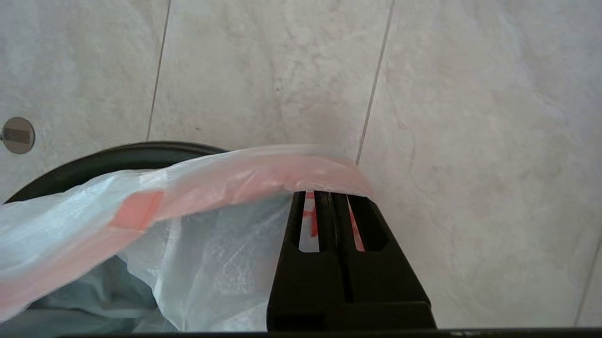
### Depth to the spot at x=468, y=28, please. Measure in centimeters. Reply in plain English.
The camera is 37.9 cm from the spot at x=468, y=28.

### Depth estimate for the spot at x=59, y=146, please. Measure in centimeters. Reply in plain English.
The camera is 47.7 cm from the spot at x=59, y=146.

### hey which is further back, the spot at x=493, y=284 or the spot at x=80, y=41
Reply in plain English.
Farther: the spot at x=80, y=41

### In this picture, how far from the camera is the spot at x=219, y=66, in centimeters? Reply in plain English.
Roughly 43.0 cm from the viewpoint.

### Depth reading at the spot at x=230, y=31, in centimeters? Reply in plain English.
42.8 cm from the camera.

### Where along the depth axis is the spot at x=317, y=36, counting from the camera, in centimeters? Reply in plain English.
Somewhere near 40.7 cm.

